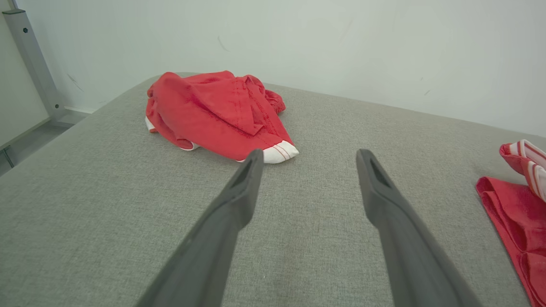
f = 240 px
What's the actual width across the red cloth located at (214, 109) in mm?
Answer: 148 mm
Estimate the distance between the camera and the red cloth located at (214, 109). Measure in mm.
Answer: 254 mm
